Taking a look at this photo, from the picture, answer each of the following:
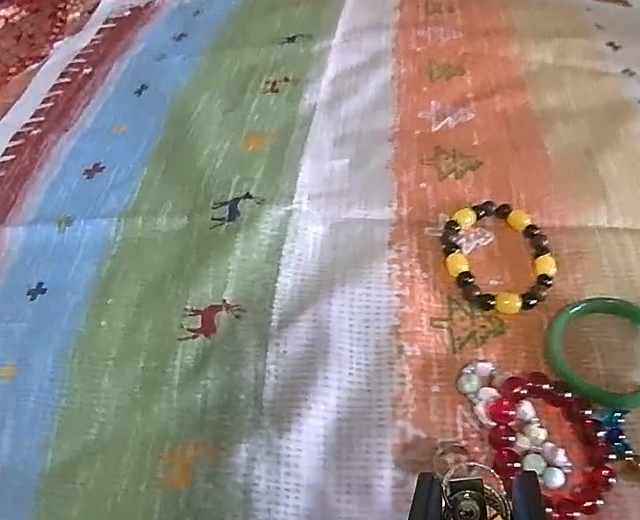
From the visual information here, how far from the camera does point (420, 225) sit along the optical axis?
33.4cm

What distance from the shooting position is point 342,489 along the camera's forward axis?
226 millimetres

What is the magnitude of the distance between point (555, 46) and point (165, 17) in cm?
44.2

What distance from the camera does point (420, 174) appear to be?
367mm

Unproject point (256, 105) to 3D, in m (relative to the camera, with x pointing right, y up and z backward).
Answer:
(-0.057, 0.127, -0.438)

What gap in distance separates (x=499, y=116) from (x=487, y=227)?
130 mm

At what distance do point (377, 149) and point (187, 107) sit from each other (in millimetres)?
175

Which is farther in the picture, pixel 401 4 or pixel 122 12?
pixel 122 12

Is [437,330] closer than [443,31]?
Yes

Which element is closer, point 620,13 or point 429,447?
point 429,447

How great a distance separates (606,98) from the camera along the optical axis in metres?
0.429

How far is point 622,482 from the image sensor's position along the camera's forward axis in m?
0.212

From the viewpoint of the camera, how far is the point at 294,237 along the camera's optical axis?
33.1 centimetres

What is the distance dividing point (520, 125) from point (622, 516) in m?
0.304

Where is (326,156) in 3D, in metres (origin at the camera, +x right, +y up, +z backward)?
(0.002, 0.073, -0.384)

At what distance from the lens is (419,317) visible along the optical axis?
28.6 centimetres

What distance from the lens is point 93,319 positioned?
30.5 centimetres

